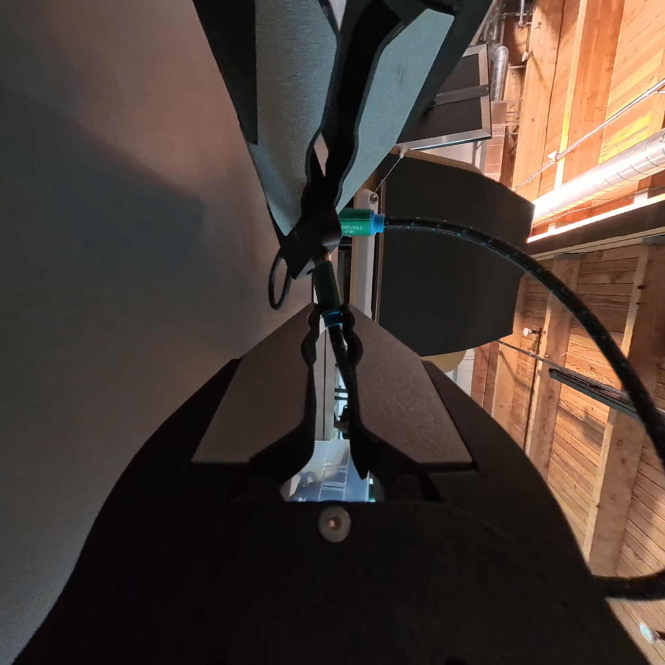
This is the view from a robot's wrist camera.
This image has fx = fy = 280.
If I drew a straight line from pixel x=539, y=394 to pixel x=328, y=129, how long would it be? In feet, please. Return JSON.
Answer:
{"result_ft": 16.1}
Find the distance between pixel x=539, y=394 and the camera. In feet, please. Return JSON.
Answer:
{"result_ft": 12.9}
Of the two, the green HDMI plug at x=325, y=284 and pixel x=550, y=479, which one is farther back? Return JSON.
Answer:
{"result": "pixel x=550, y=479"}
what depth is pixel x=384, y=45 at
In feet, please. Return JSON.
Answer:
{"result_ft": 0.3}
